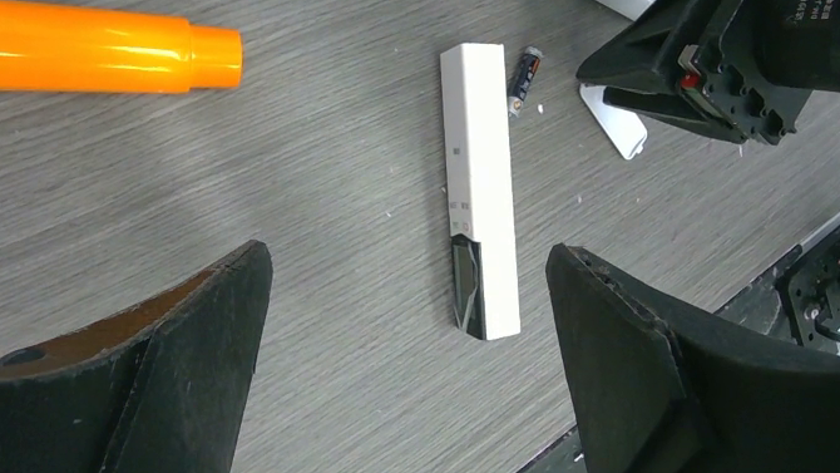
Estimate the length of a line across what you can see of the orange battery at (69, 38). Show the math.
Actual size ≈ 3.1 cm
Edges: (68, 91), (70, 7)
Size in pixels = √((70 − 68)² + (91 − 7)²) = 84 px
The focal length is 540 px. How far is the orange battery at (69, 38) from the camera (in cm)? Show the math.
Depth = focal length × actual size / size in pixels = 540 × 3.1 / 84 = 19.9 cm
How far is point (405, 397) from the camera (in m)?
0.288
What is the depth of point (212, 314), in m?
0.102
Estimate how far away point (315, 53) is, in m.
0.266
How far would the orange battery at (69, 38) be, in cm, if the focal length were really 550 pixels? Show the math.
Depth = focal length × actual size / size in pixels = 550 × 3.1 / 84 = 20.3 cm
